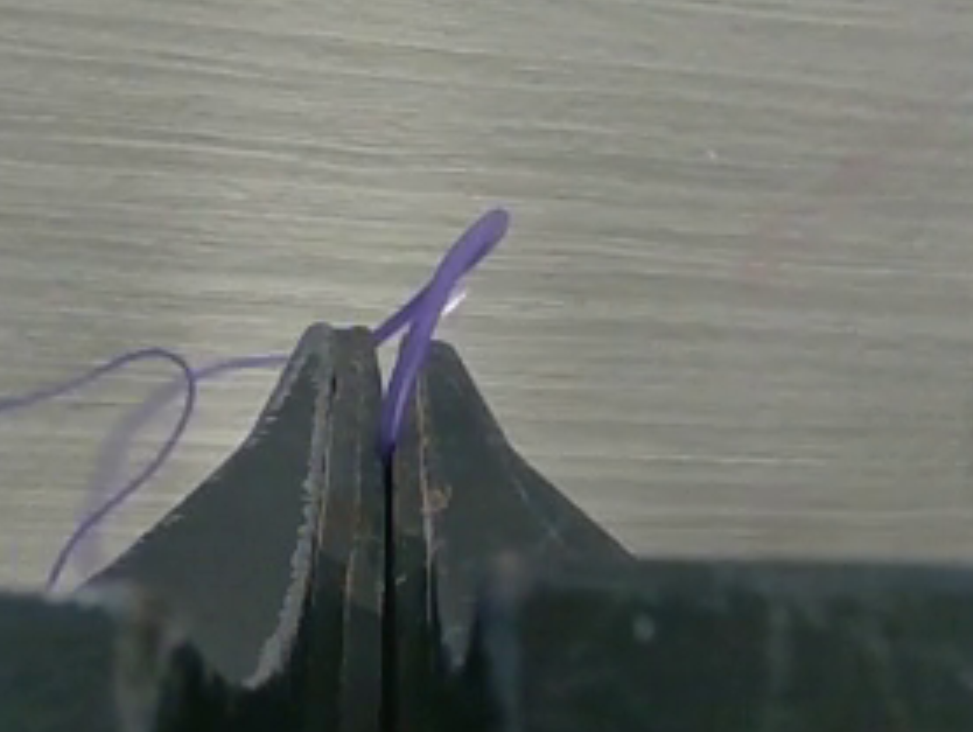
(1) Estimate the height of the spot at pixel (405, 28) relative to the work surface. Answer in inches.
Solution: 0.0
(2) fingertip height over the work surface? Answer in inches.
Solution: 11.3
